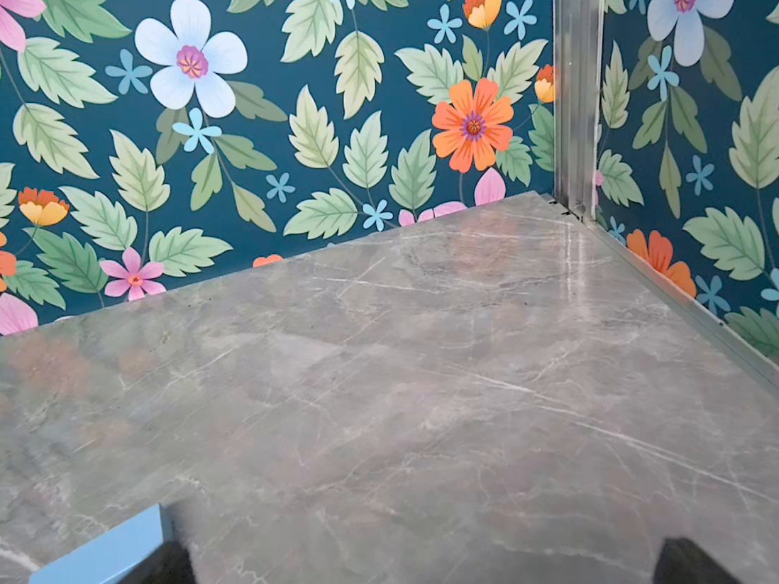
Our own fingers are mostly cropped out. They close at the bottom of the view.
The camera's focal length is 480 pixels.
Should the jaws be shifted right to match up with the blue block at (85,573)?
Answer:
No.
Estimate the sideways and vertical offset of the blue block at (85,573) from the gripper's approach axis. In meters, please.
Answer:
Left: 0.155 m, down: 0.123 m.
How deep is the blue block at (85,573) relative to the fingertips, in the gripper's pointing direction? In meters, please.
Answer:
Approx. 0.086 m.
